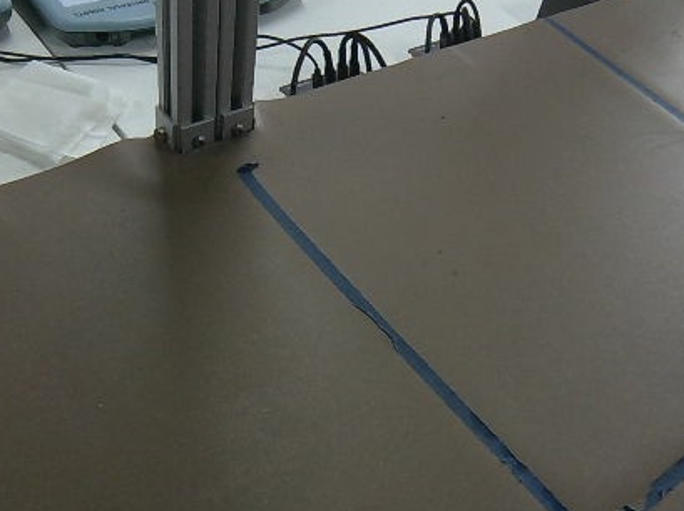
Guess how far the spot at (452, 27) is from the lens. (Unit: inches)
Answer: 33.2 inches
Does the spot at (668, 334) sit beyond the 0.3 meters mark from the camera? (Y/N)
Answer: Y
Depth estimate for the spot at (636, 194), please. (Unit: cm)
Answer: 62.3 centimeters
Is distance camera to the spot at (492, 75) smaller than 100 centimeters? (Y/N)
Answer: Y
